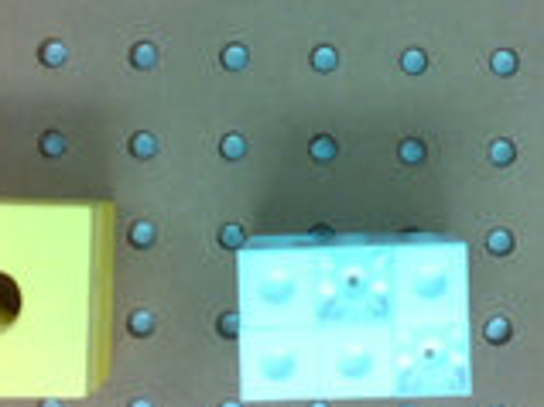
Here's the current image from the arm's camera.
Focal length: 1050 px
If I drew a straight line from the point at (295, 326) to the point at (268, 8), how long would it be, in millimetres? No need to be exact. 90 mm
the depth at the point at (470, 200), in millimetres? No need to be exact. 287 mm
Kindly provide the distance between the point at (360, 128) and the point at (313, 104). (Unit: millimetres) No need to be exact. 15 mm
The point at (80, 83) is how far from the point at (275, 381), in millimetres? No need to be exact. 100 mm
